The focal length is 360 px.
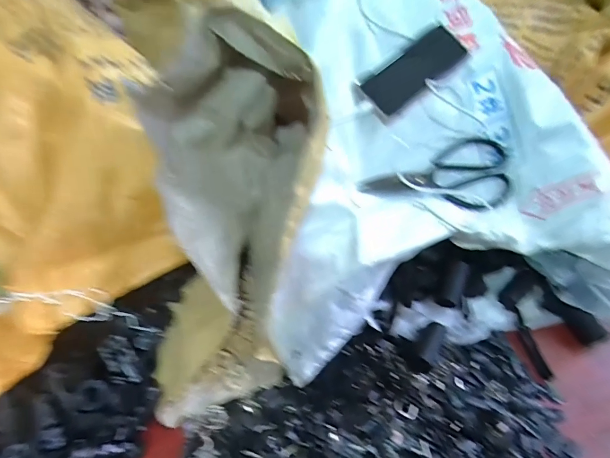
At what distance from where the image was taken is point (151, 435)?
382mm

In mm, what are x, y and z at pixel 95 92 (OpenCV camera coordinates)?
(-242, -157, 418)

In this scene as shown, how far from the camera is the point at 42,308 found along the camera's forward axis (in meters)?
0.353

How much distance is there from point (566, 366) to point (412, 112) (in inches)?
15.49

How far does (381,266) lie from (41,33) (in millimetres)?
492

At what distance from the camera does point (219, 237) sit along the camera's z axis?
1.254 feet

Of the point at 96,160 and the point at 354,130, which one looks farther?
the point at 354,130

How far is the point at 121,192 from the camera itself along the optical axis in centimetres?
41.5

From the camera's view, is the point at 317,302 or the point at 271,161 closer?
the point at 317,302

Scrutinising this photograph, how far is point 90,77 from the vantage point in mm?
419

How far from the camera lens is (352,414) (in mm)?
394

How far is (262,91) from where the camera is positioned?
36.3 centimetres

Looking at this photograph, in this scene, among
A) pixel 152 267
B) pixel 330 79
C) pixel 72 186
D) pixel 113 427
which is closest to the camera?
pixel 113 427

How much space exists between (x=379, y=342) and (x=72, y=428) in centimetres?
34.2

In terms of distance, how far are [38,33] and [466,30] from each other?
0.581m

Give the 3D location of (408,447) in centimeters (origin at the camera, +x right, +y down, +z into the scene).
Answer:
(10.6, 22.4, 37.2)

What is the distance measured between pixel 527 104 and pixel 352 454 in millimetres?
499

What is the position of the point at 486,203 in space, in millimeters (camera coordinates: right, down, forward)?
(246, -35, 490)

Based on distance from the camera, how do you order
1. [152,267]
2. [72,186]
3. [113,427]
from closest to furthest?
[113,427]
[72,186]
[152,267]

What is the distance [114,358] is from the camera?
384mm

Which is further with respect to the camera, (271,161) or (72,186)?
(271,161)

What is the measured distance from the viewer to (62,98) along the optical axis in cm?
41.0

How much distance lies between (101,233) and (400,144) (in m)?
0.397
